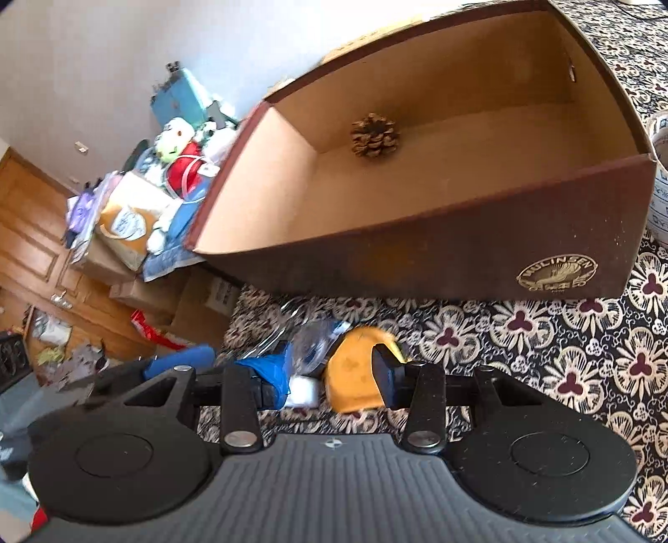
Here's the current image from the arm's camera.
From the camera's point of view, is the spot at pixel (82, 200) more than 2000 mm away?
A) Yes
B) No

B

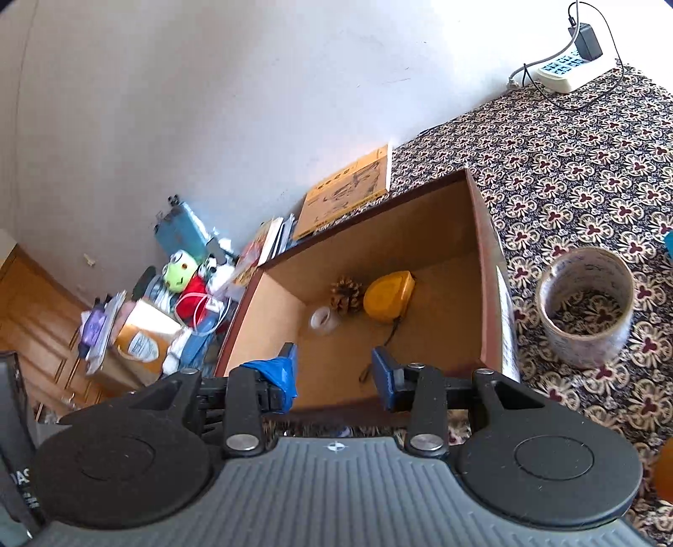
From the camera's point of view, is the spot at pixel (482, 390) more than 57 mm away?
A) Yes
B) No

A

